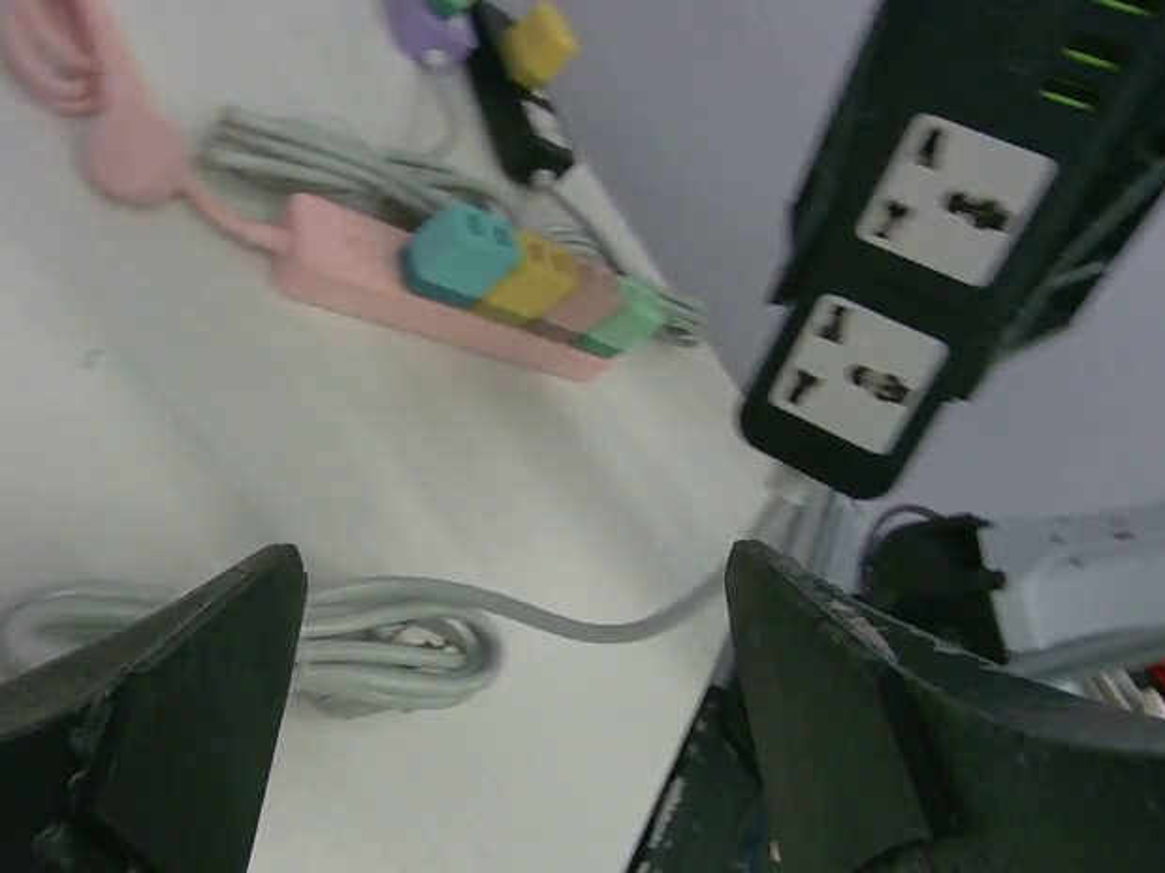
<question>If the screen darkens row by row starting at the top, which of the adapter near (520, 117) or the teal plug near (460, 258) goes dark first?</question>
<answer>the adapter</answer>
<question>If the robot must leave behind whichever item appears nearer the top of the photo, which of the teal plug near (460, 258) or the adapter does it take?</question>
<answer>the teal plug</answer>
